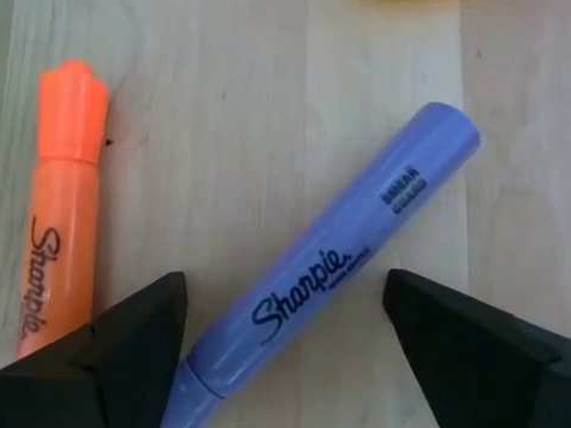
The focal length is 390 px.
Q: Of the two, pixel (525, 348) and the lavender marker located at (344, 256), which one is farther back?
A. pixel (525, 348)
B. the lavender marker located at (344, 256)
A: B.
Q: Is the distance from the camera to pixel (534, 354) smaller than the distance from the camera to pixel (374, 146)?
A. No
B. Yes
A: B.
Q: What depth does the camera see the orange marker located at (59, 202) at?
A. 6 in
B. 1 in
C. 3 in
D. 2 in
A: C.
Q: depth of pixel (409, 191)
A. 18 in
B. 4 in
C. 39 in
D. 8 in
A: B.
Q: For this image, determine the depth of pixel (178, 394).
A. 1 in
B. 2 in
C. 3 in
D. 6 in
A: C.
Q: Tell me the distance from the viewpoint to pixel (309, 402).
A. 7 in
B. 4 in
A: B.
Q: Quick one: depth of pixel (10, 192)?
A. 8 in
B. 4 in
A: B.
